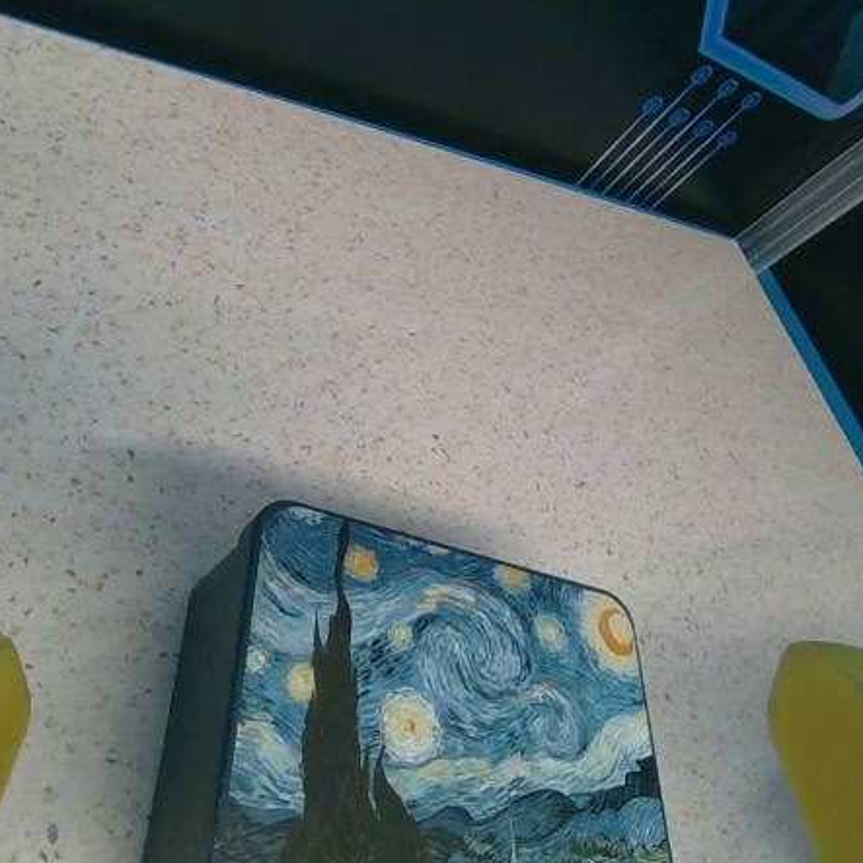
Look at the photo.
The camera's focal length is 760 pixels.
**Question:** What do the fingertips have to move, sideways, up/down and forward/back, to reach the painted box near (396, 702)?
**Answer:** right 0.0 cm, then down 12.6 cm, then forward 10.7 cm

